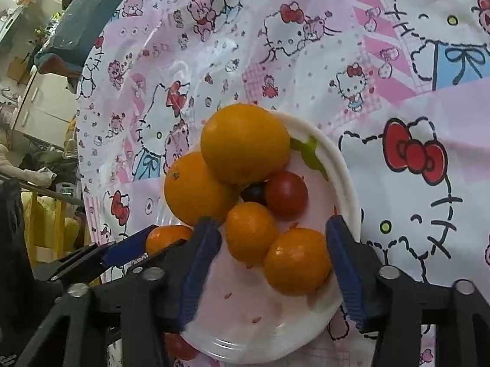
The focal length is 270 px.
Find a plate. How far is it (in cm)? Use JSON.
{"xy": [243, 321], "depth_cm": 17.5}
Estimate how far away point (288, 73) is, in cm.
22.5
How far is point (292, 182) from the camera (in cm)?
18.0
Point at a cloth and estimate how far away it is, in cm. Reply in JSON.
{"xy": [443, 8], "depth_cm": 14.4}
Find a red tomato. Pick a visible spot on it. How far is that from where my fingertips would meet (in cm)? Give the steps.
Where the fingertips would meet: pixel (272, 229), depth ≈ 12.9 cm
Red tomato: pixel (284, 190), depth ≈ 17.9 cm
Forward = object depth − fingertip depth = 17.9 − 12.9 = 5.0 cm
Right of the fingertips ≈ 0.9 cm
Down from the fingertips ≈ -1.3 cm
Distance = √(forward² + right² + down²) = √(5.0² + 0.9² + (-1.3)²) = 5.2 cm
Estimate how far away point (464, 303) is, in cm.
5.5
